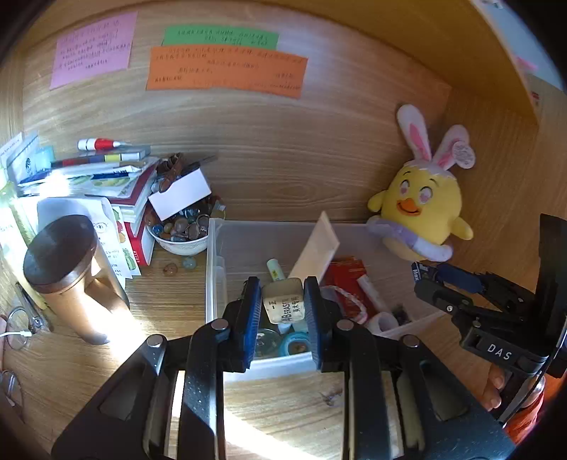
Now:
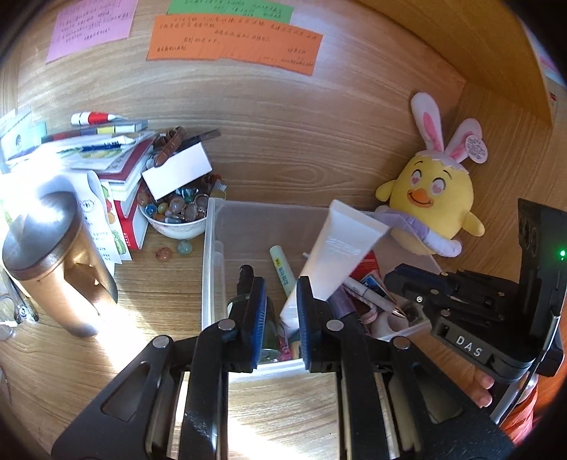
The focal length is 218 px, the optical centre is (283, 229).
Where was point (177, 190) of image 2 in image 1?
[181, 211]
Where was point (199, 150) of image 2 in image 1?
[199, 175]
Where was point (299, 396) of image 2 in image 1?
[295, 394]
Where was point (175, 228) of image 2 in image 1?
[180, 246]
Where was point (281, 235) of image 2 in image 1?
[277, 249]
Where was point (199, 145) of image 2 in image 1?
[199, 171]
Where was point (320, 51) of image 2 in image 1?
[306, 74]
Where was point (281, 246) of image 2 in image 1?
[278, 259]
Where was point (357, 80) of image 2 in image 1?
[343, 99]
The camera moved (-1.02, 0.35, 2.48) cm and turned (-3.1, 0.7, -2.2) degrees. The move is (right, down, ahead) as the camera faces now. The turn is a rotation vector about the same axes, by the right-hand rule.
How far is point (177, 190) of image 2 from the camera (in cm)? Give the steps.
Same point in image 1: (181, 211)
Lens distortion: too large to triangulate
Estimated depth ≈ 23.2 cm
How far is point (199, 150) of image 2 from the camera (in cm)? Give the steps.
Same point in image 1: (199, 175)
Lens distortion: too large to triangulate
Estimated depth ≈ 20.0 cm
